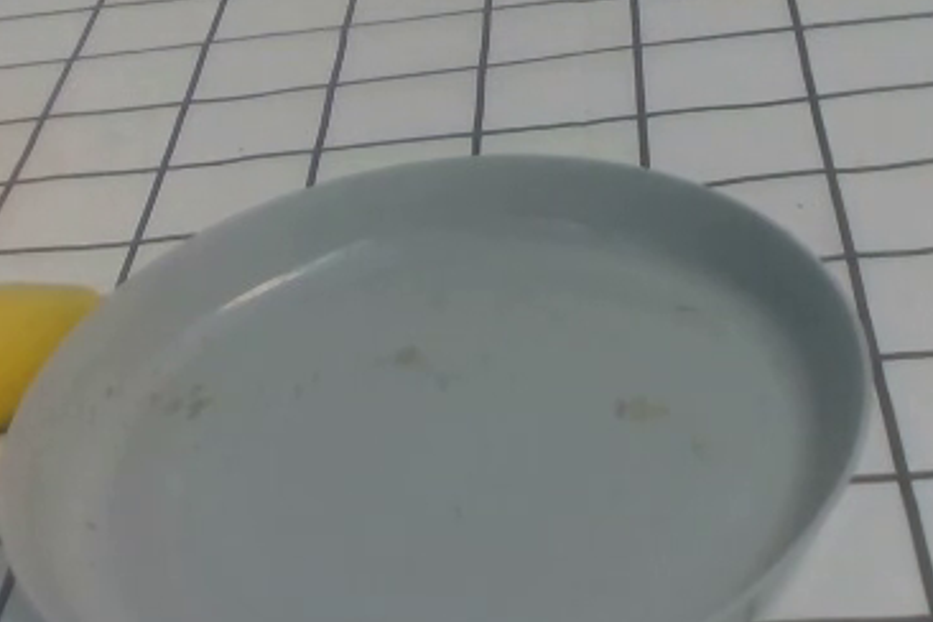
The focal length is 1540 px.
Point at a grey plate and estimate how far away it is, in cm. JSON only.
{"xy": [447, 447], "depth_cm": 35.6}
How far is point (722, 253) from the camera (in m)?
0.386
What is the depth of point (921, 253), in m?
0.391
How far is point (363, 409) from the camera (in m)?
0.371
